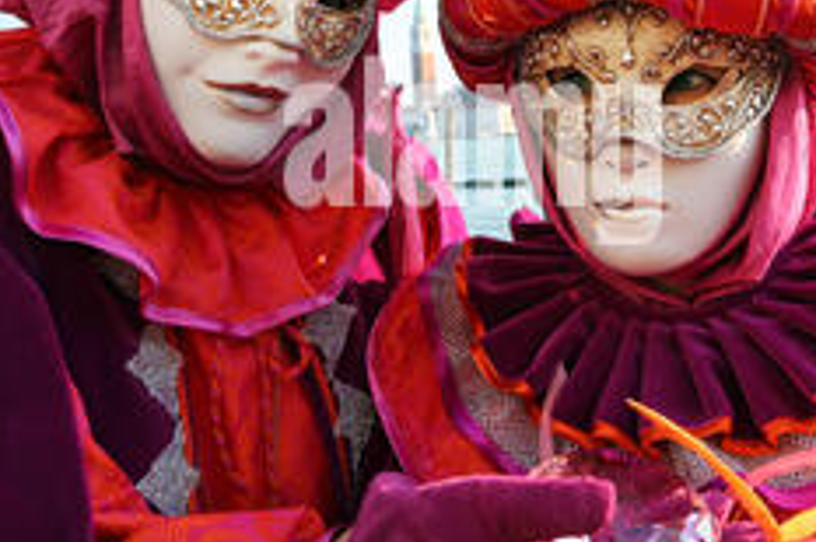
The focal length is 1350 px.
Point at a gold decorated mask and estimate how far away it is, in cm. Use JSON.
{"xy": [646, 82], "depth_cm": 88.2}
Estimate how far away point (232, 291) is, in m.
0.917
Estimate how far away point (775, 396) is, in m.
0.882
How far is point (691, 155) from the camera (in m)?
0.883
